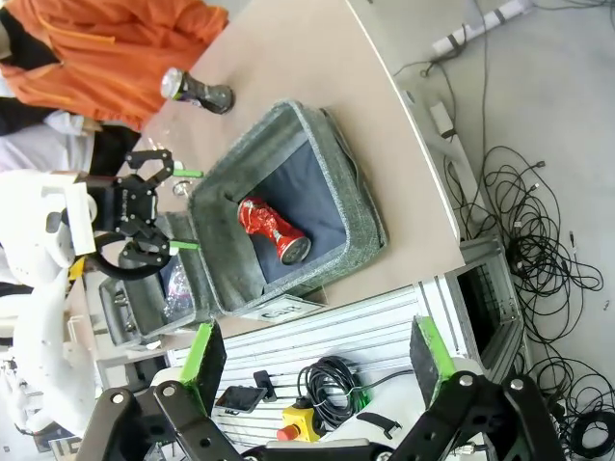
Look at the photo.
Q: Find the depth of the spot at <457, 44>. In centimetres, please.
A: Maybe 118.8 centimeters.
Q: the spot at <495, 53> further from lens than the spot at <239, 378>
Write 1 for yes and 0 for no.
A: 1
Q: Let me check the distance from the spot at <128, 447> to the spot at <239, 378>. In centimetres, please.
A: Somewhere around 83.2 centimeters.
Q: Is it the spot at <405, 307> or the spot at <120, 16> that's farther from the camera?
A: The spot at <120, 16>, I'd say.
